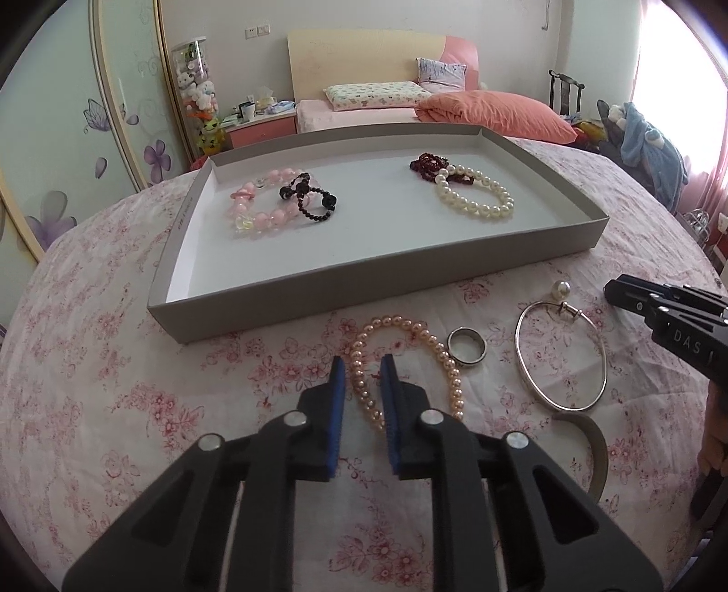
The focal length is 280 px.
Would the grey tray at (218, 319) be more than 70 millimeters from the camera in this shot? Yep
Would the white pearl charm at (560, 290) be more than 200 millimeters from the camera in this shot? Nope
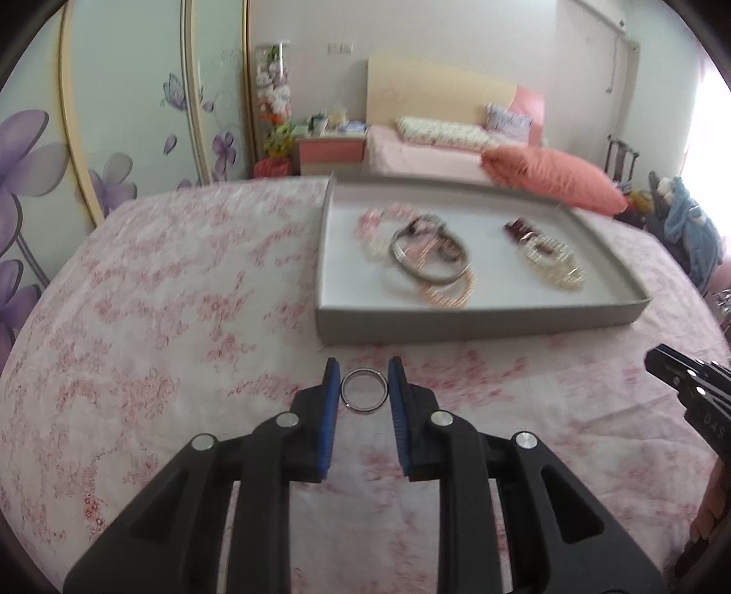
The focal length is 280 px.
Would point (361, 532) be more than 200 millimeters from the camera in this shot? Nope
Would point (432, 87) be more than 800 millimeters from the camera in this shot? Yep
